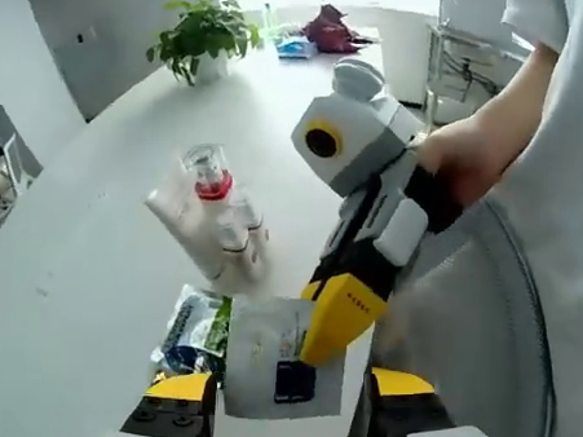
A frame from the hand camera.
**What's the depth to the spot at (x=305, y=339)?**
Estimated at 4.9 in.

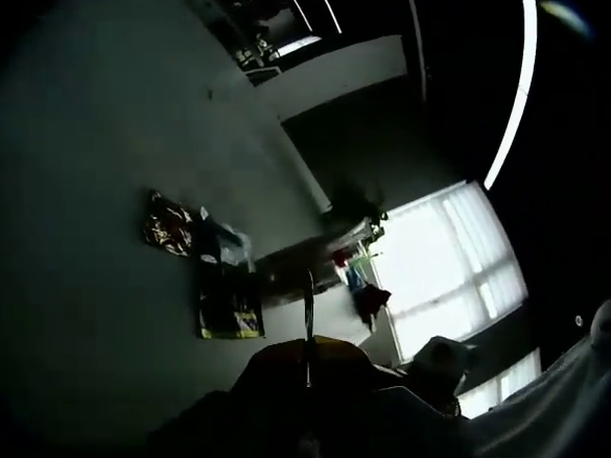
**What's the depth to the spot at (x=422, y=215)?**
Estimated at 96.1 in.

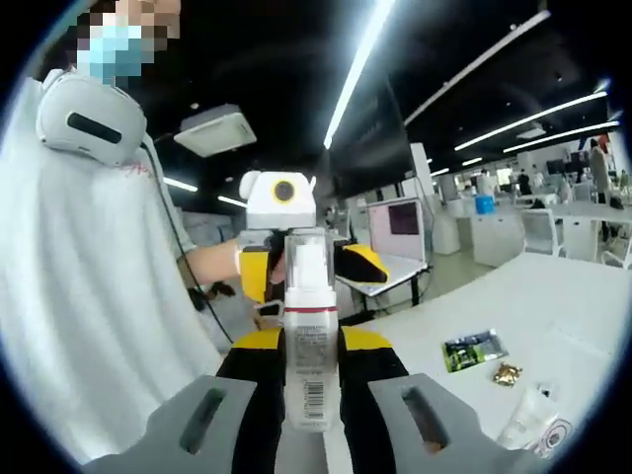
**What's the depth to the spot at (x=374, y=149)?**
Estimated at 25.2 in.

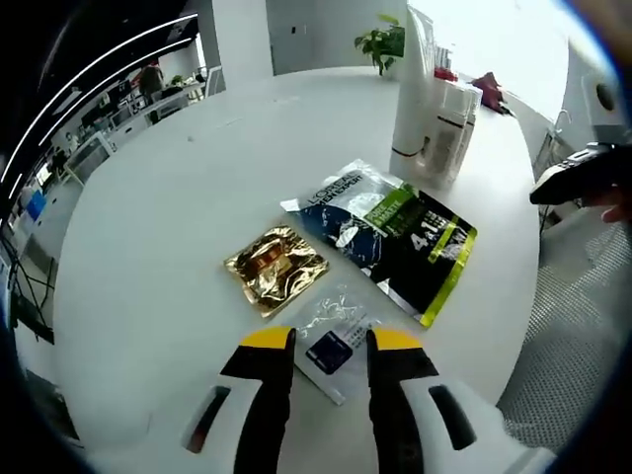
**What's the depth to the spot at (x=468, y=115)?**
Estimated at 5.7 in.

